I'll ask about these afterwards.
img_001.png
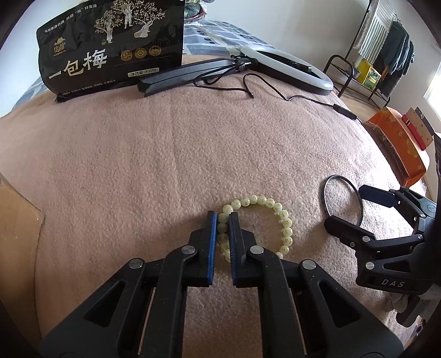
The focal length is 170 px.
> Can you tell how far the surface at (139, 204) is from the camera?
11.7 centimeters
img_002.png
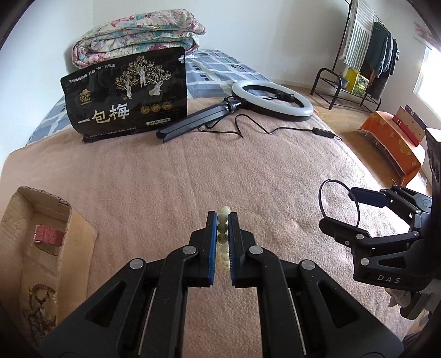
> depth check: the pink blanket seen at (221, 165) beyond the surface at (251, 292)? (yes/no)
yes
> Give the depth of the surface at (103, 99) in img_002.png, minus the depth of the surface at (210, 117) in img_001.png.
4.0 centimeters
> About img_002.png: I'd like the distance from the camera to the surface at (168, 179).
23.5 centimeters
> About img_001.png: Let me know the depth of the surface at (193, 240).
9.0 centimeters
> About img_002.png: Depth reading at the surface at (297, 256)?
17.6 centimeters
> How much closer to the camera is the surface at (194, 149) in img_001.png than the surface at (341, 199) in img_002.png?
8.8 centimeters
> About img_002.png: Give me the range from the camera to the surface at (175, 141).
28.9 centimeters
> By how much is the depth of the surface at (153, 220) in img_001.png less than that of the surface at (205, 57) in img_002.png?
78.0 centimeters
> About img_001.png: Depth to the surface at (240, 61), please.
25.2 centimeters
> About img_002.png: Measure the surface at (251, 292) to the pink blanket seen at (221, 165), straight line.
18.5 centimeters
